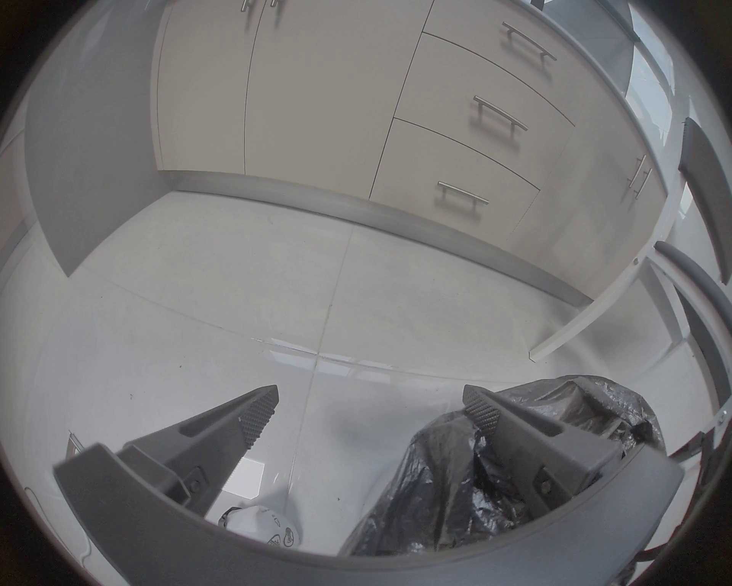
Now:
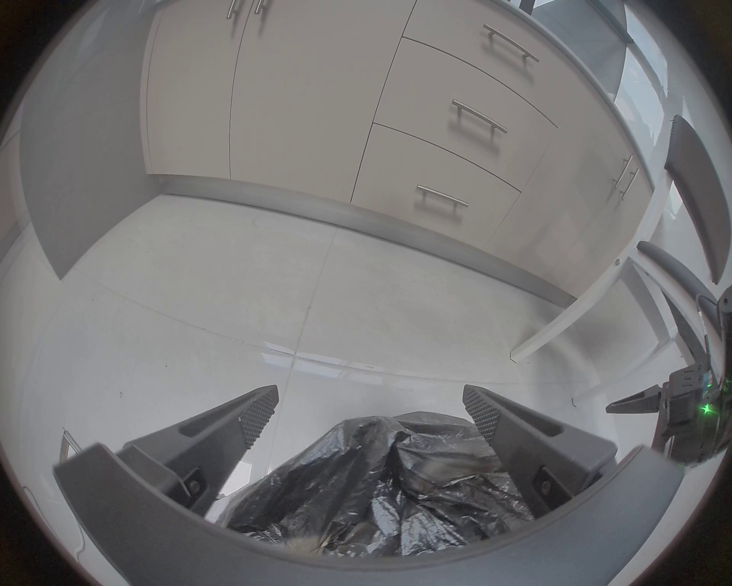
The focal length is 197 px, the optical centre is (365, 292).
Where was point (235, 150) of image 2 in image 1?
[250, 145]
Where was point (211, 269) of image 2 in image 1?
[227, 266]
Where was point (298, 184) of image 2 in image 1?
[315, 179]
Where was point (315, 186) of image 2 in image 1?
[333, 182]
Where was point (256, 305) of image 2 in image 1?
[275, 302]
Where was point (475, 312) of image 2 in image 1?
[494, 311]
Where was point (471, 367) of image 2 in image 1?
[492, 367]
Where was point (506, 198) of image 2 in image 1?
[525, 196]
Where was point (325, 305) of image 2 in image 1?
[346, 302]
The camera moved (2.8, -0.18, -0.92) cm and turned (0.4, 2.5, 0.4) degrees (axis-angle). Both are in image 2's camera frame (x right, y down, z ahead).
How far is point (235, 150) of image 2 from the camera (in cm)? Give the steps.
Match in image 1: (250, 145)
Lens distortion: too large to triangulate
Depth by eye ≈ 41.2 cm
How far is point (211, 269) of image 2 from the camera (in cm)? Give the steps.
Match in image 1: (227, 266)
Lens distortion: too large to triangulate
Depth by eye ≈ 38.0 cm
